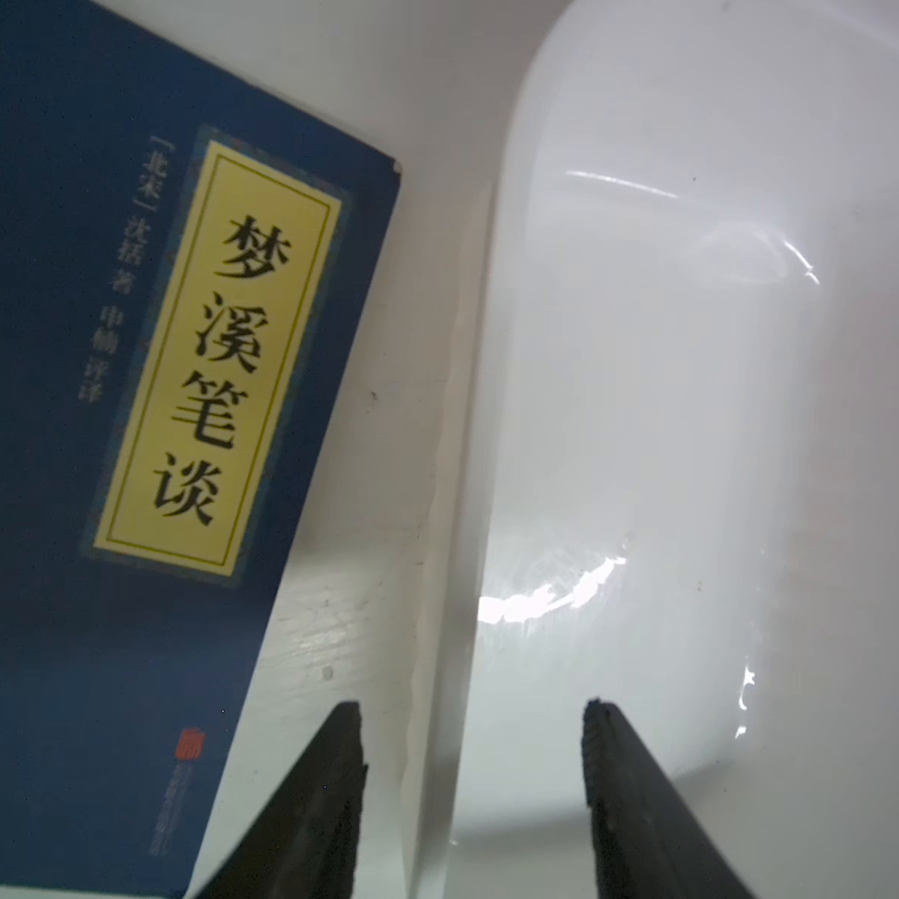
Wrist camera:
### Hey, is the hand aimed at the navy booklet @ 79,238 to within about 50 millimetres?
No

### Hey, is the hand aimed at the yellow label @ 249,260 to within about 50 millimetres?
No

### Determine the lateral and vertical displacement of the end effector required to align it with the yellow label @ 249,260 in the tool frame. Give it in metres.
0.057 metres left, 0.070 metres up

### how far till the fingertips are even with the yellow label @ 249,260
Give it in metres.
~0.063 metres

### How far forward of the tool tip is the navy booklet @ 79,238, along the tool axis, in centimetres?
~5.3 centimetres

